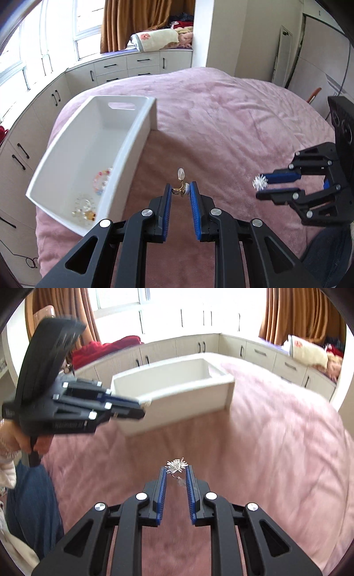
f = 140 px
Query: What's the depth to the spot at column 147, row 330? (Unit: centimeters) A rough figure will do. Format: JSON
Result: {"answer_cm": 127}
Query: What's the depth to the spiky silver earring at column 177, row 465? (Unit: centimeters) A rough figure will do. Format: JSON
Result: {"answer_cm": 13}
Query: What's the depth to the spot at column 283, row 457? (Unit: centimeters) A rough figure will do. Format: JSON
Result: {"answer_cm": 23}
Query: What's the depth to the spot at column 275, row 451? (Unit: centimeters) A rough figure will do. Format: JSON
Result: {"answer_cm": 25}
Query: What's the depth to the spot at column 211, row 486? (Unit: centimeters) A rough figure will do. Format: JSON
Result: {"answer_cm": 23}
